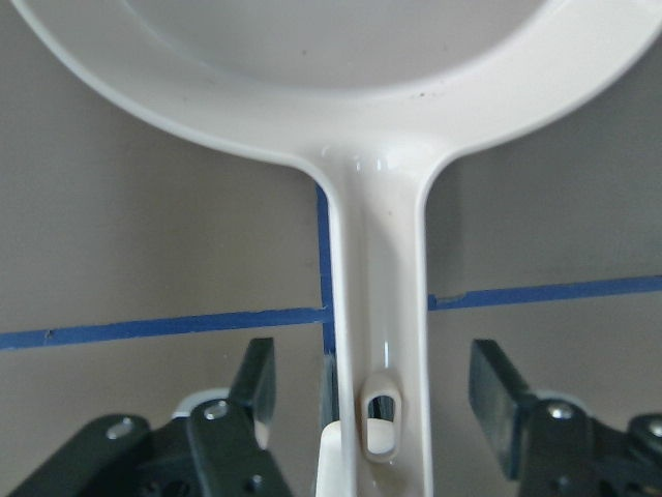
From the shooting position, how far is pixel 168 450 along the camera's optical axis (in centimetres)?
9.9

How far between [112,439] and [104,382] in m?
0.159

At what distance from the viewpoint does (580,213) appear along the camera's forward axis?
234mm

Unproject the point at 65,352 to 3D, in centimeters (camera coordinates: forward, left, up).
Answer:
(22.8, 12.9, -5.0)

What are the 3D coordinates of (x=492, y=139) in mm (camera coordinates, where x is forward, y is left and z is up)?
(185, -61, 42)

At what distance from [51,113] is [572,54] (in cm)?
21.0

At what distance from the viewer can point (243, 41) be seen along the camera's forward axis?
18.7cm

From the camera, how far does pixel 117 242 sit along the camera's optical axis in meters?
0.214

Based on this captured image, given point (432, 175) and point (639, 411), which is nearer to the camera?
point (432, 175)

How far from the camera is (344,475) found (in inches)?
5.78

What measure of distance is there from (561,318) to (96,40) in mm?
249

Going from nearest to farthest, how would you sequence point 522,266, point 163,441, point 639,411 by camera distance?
point 163,441 < point 522,266 < point 639,411

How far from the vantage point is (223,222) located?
0.706 ft

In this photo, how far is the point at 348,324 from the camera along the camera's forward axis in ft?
0.524

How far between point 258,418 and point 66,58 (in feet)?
0.497

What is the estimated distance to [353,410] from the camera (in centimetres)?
15.0

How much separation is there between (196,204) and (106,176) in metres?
0.038

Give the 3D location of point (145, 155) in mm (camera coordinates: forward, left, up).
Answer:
(200, 80, 38)

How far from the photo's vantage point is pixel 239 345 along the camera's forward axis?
237mm

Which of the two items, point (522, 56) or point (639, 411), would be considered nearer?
point (522, 56)

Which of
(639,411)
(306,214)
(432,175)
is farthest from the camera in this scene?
(639,411)

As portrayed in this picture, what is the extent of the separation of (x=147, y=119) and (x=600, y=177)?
20.5cm

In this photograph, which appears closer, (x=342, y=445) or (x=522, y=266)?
(x=342, y=445)
